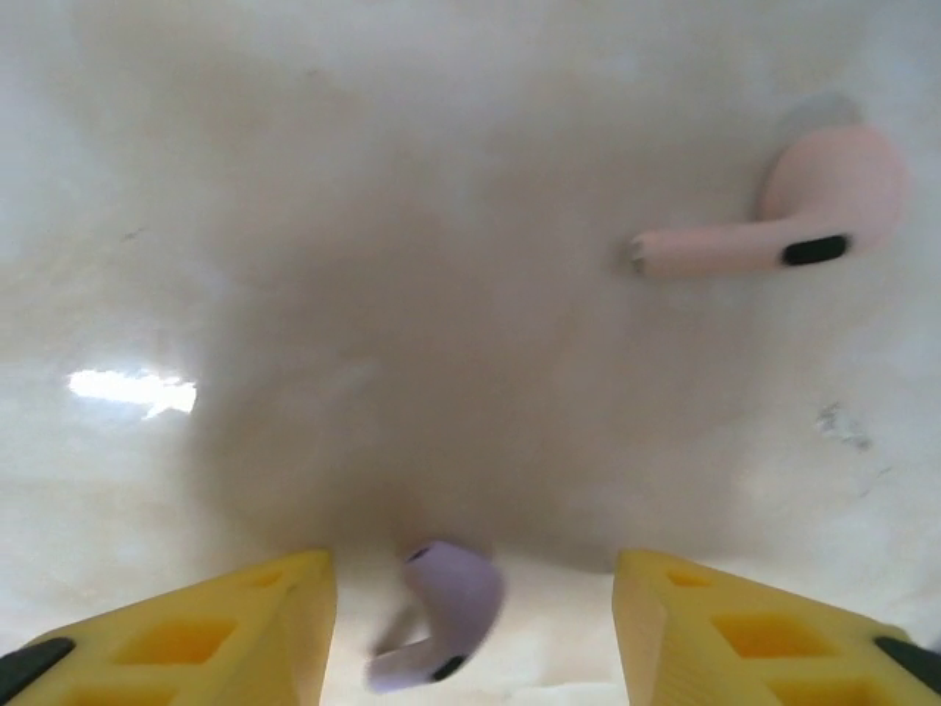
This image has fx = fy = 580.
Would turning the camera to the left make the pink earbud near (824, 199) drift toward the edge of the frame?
yes
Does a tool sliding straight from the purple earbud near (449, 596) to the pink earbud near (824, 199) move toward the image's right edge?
yes
